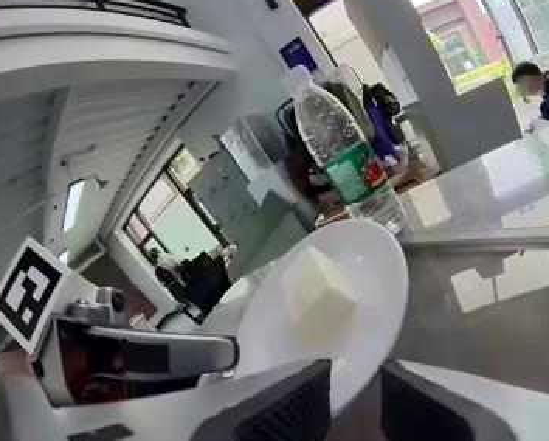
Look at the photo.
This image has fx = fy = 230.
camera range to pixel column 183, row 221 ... 4.82 m.
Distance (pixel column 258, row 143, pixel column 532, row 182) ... 2.79 m.
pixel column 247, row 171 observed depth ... 2.99 m.
